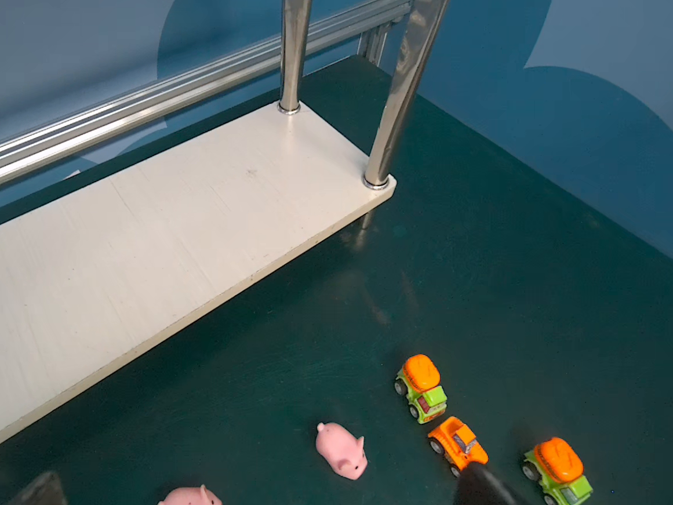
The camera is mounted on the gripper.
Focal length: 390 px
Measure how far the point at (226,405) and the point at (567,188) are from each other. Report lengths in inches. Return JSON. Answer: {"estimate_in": 22.1}
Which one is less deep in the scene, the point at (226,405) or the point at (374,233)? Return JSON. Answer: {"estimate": "point at (226,405)"}
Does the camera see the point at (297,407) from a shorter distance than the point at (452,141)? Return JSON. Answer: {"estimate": true}
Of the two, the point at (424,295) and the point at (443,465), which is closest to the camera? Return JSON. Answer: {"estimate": "point at (443,465)"}
